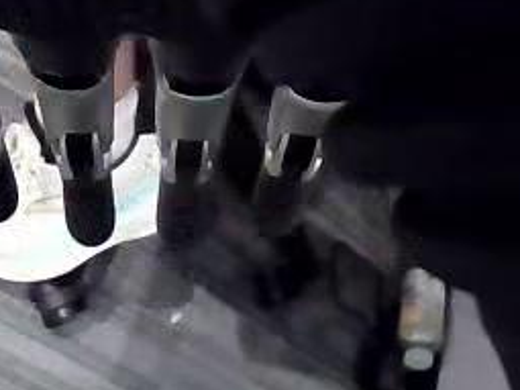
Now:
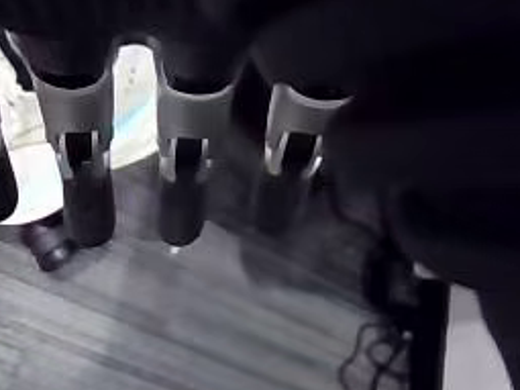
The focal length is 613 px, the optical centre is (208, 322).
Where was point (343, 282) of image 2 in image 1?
[335, 365]
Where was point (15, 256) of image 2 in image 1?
[21, 310]
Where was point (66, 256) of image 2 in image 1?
[70, 315]
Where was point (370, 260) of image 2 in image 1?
[362, 348]
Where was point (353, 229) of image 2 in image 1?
[348, 315]
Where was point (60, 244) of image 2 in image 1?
[65, 303]
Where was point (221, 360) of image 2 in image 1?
out of view
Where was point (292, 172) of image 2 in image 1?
on the gripper
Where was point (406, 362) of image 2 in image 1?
out of view
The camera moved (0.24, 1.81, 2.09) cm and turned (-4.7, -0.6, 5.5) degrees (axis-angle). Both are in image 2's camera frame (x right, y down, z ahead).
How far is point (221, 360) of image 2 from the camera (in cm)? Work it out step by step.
Same point in image 1: out of view, so can't triangulate
Depth by eye ≈ 75.1 cm
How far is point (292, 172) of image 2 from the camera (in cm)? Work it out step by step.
Same point in image 1: it moves with the camera, so can't triangulate
Depth by eye ≈ 12.4 cm
